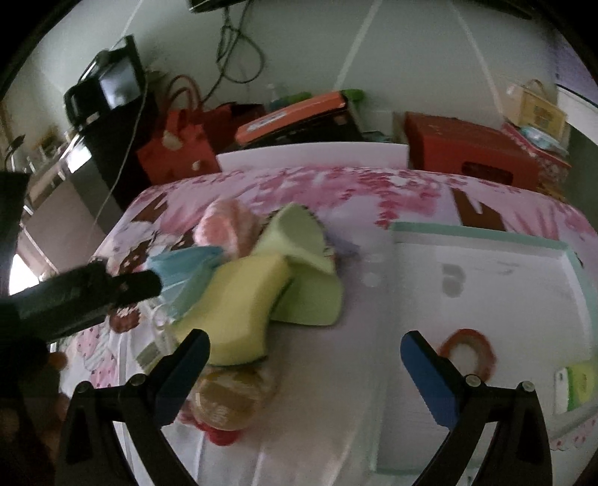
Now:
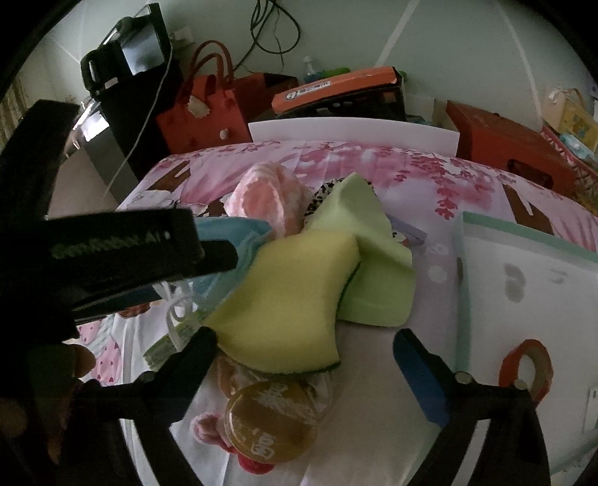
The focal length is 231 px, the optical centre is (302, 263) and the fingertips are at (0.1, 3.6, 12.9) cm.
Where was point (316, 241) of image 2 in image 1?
[255, 262]
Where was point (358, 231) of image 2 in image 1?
[290, 251]
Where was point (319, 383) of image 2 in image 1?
[262, 370]
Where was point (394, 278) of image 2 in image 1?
[324, 286]
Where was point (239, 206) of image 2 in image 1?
[202, 236]
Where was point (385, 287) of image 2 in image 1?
[316, 294]
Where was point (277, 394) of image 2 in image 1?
[230, 378]
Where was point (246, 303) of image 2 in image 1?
[202, 314]
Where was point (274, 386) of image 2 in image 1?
[228, 372]
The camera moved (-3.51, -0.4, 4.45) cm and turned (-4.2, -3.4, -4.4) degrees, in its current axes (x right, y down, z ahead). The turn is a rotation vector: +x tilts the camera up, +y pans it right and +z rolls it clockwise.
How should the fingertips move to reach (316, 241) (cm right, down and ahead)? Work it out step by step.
Match in image 1: (255, 262)
Lens distortion: small
Without the rotation = (255, 262) rotated by (4.2, 3.4, 4.4) degrees = (270, 242)
Disparity in x = 270 - 316 = -46 px
Pixels from centre = 270 - 302 = -32 px
Depth = (focal length * move right - pixels from centre * move ahead) / disparity = (231 * (-3.51) - (-32) * 4.45) / (-46) = (-810.81 - (-142.4)) / (-46) = -668.41 / (-46) = 14.5 cm
Right of the camera = (x - centre x) * depth / focal length = (316 - 302) * 14.5 / 231 = 0.9 cm
Down from the camera = (y - centre y) * depth / focal length = (241 - 263) * 14.5 / 231 = -1.4 cm
From the fingertips = (right, down, depth) - fingertips = (0.9, -1.4, 14.5) - (0.1, 3.6, 12.9) = (0.8, -5.0, 1.6) cm
Between the fingers? no
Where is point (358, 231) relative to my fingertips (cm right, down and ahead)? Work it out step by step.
Match in image 1: (290, 251)
Lens distortion: small
Without the rotation = (290, 251) rotated by (4.2, 3.4, 4.4) degrees = (305, 234)
Disparity in x = 305 - 358 = -53 px
Pixels from centre = 305 - 302 = 3 px
Depth = (focal length * move right - pixels from centre * move ahead) / disparity = (231 * (-3.51) - 3 * 4.45) / (-53) = (-810.81 - 13.35) / (-53) = -824.16 / (-53) = 15.6 cm
Right of the camera ≈ 3.8 cm
Down from the camera ≈ -2.3 cm
From the fingertips = (right, down, depth) - fingertips = (3.8, -2.3, 15.6) - (0.1, 3.6, 12.9) = (3.7, -5.9, 2.7) cm
Between the fingers? no
